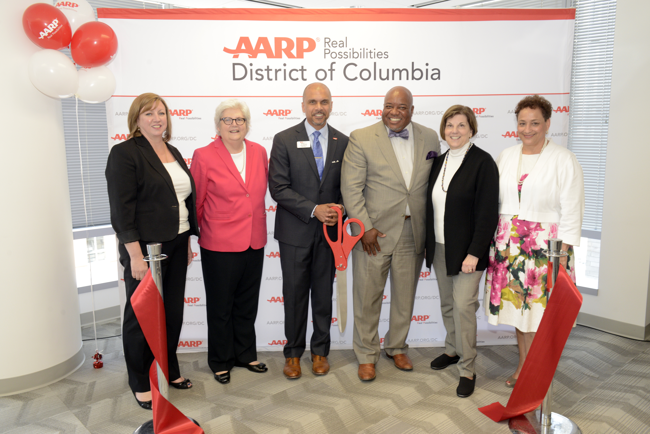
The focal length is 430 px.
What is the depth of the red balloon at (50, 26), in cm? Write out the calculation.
Endpoints: (23, 26), (70, 26)
Actual size ~ 28.1 cm
Apparent size = 70 - 23 = 47 px
Depth = focal length * actual size / apparent size = 430 * 28.1 / 47 = 257.1 cm
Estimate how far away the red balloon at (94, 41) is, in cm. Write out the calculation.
Endpoints: (70, 44), (117, 44)
Actual size ~ 30.1 cm
Apparent size = 117 - 70 = 47 px
Depth = focal length * actual size / apparent size = 430 * 30.1 / 47 = 275.4 cm
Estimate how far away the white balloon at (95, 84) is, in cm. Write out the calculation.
Endpoints: (78, 84), (115, 84)
Actual size ~ 24.5 cm
Apparent size = 115 - 78 = 37 px
Depth = focal length * actual size / apparent size = 430 * 24.5 / 37 = 284.7 cm
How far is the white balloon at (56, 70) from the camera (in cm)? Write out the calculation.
Endpoints: (28, 73), (77, 73)
Actual size ~ 29.6 cm
Apparent size = 77 - 28 = 49 px
Depth = focal length * actual size / apparent size = 430 * 29.6 / 49 = 259.8 cm
